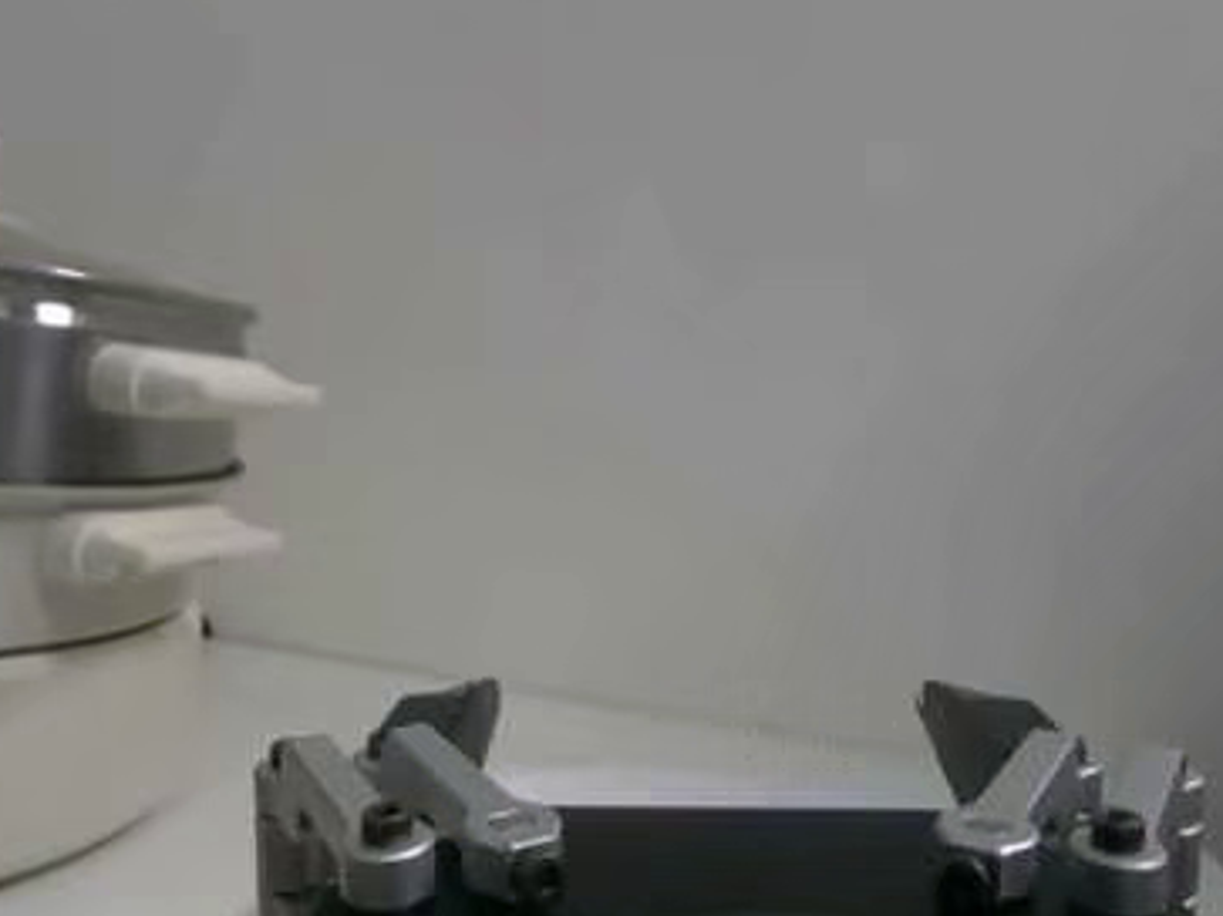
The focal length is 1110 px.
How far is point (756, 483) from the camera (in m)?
0.733
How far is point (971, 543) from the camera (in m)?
0.729
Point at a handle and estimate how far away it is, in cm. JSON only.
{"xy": [160, 385], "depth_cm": 38.4}
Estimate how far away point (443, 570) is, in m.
0.750
